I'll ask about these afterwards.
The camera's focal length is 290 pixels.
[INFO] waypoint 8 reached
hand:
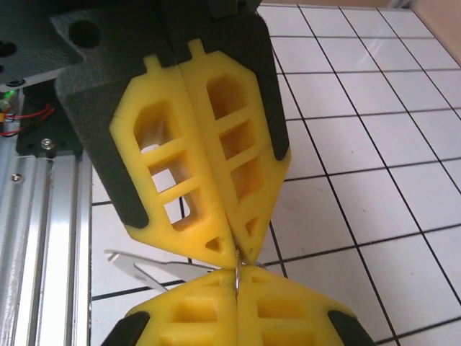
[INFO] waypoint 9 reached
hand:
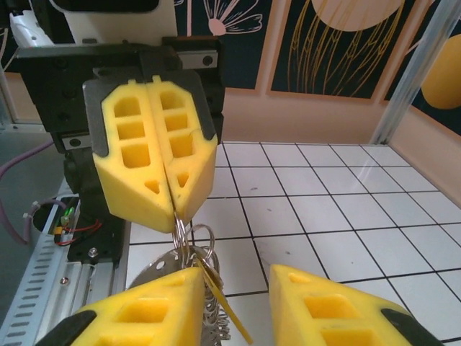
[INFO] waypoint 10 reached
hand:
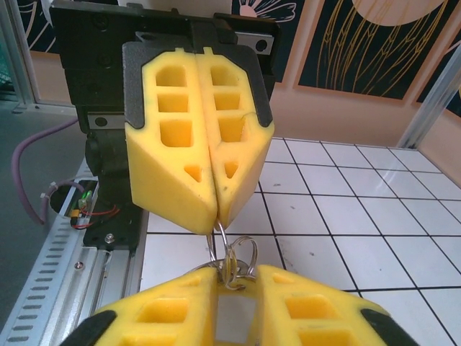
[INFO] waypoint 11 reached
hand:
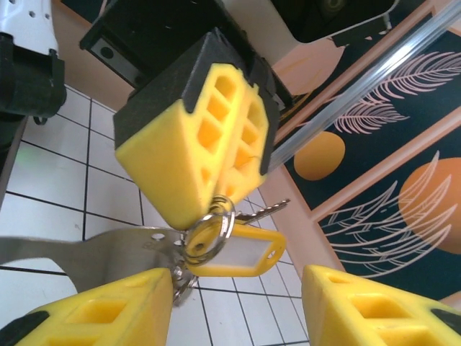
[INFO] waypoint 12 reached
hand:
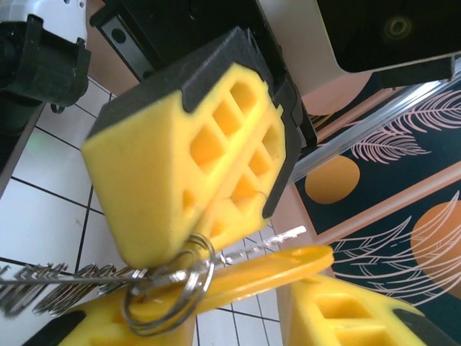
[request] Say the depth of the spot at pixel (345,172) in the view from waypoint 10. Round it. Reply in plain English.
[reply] That's 64 centimetres.
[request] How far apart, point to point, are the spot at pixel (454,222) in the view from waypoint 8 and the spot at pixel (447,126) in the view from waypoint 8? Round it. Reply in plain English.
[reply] My estimate is 19 centimetres.
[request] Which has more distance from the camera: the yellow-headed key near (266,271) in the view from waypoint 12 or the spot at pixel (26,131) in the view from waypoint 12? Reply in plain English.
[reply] The spot at pixel (26,131) in the view from waypoint 12, by depth.
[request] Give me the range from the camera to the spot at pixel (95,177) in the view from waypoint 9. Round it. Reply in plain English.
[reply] About 38 centimetres from the camera.
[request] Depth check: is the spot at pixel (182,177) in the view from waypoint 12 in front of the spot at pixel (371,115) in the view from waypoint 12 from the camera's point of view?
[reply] Yes
